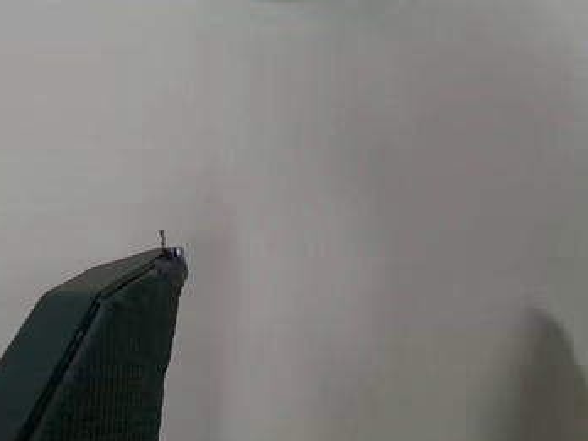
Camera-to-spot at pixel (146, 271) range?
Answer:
3.6 inches.
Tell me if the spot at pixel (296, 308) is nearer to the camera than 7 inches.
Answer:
Yes.
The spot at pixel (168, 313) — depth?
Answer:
3.7 inches.
